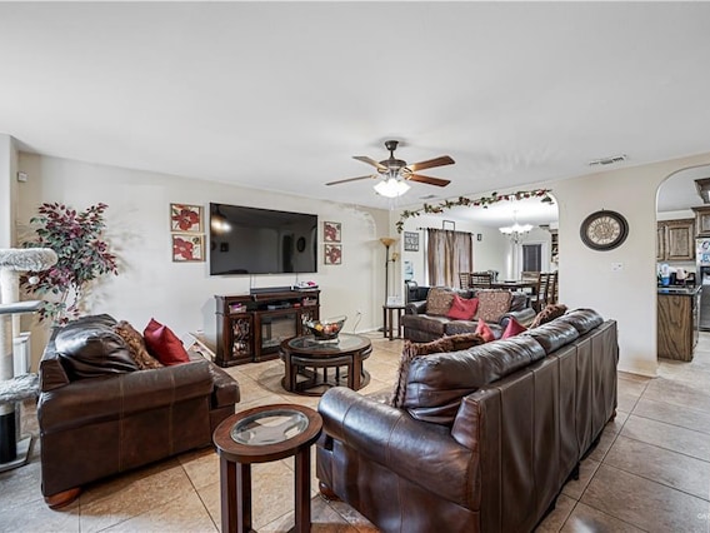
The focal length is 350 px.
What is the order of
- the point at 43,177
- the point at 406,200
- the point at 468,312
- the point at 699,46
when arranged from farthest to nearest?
1. the point at 406,200
2. the point at 468,312
3. the point at 43,177
4. the point at 699,46

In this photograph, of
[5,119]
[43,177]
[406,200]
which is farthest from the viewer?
[406,200]

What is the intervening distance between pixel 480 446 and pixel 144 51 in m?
2.43

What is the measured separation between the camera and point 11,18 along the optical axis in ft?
5.37

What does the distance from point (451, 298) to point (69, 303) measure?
184 inches

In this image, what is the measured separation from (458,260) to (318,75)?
277 inches

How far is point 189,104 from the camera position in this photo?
97.6 inches

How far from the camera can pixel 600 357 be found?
2.29 meters

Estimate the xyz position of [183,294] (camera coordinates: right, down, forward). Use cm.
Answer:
(-212, 35, 438)

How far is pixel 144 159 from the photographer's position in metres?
3.74

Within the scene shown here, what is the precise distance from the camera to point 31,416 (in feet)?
9.69

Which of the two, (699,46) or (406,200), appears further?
(406,200)

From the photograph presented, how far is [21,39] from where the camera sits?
70.2 inches

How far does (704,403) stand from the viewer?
295 cm

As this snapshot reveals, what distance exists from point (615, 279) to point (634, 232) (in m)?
0.58

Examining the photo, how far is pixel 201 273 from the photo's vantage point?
4.53 meters

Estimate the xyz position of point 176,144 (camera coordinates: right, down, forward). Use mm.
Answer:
(-1646, -1131, 3284)

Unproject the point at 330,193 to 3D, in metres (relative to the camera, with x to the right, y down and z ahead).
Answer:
(-0.36, -1.12, 5.33)

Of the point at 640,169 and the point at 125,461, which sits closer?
the point at 125,461

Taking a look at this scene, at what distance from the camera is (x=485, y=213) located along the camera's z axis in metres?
7.63

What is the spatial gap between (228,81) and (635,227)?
4343 mm

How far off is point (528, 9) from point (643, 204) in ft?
11.1
